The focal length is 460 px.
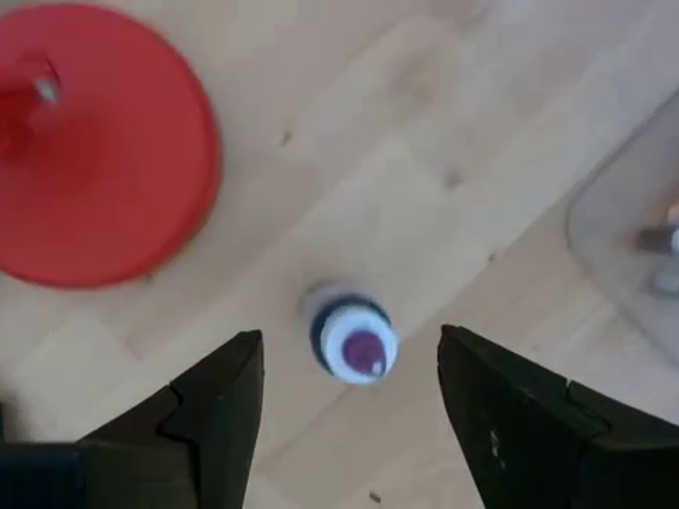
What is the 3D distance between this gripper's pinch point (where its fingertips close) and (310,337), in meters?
0.15

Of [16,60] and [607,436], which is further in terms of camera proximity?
[16,60]

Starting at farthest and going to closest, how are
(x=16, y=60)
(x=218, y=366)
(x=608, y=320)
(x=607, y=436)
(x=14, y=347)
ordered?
(x=608, y=320) → (x=14, y=347) → (x=16, y=60) → (x=218, y=366) → (x=607, y=436)

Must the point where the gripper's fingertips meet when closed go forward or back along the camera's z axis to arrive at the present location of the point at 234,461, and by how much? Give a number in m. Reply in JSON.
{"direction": "back", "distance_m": 0.033}

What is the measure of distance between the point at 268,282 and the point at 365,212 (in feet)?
0.22

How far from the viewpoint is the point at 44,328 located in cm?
24.0

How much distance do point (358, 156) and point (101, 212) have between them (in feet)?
0.46

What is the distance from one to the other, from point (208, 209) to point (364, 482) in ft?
0.59

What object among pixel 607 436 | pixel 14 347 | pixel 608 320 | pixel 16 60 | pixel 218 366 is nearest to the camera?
pixel 607 436

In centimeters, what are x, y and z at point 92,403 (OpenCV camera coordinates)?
(-13.9, 8.4, 24.5)

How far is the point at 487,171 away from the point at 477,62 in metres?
0.06

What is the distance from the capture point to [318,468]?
26.4 cm

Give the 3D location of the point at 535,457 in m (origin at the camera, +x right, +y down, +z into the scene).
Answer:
(0.029, 0.030, 0.070)

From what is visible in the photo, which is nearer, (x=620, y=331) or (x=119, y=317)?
(x=119, y=317)

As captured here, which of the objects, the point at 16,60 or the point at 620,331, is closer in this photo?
the point at 16,60

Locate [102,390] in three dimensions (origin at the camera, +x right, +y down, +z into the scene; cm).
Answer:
(-13.3, 7.7, 24.6)

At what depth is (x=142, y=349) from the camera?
24.8cm

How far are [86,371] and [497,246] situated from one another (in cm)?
24.5

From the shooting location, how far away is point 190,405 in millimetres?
66

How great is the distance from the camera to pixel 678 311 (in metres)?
0.29

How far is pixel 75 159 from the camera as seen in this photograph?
214 millimetres

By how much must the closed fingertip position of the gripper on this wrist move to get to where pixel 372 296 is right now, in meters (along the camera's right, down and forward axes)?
(0.017, 0.004, 0.155)

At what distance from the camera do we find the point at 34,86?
0.563 ft

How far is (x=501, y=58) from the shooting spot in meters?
0.27

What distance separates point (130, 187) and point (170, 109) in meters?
0.04

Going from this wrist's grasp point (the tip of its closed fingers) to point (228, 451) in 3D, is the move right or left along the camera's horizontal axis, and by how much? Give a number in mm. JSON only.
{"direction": "left", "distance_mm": 20}

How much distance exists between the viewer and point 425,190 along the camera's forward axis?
268mm
